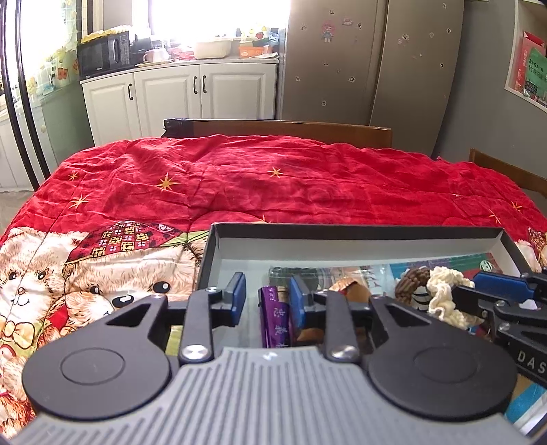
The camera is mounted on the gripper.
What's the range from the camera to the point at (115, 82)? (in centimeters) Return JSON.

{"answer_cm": 124.8}

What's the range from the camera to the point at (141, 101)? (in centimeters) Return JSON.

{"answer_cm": 135.7}

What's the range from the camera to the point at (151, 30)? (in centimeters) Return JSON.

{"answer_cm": 137.0}

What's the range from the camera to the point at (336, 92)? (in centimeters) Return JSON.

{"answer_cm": 105.4}

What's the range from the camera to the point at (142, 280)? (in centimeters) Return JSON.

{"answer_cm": 18.6}

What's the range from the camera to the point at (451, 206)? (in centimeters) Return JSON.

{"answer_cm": 29.2}

